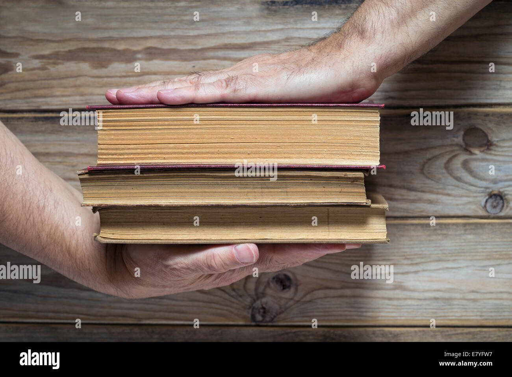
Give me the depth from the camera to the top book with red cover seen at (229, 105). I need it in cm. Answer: 32.4 cm or so.
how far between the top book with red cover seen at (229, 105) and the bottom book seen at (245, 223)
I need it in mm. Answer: They're about 88 mm apart.
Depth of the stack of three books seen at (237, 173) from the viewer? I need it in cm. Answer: 32.2 cm.
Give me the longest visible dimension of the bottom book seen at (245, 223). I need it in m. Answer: Looks like 0.212 m.
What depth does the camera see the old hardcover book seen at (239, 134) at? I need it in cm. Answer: Roughly 32.7 cm from the viewpoint.
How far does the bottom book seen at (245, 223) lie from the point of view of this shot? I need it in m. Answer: I'd say 0.339 m.
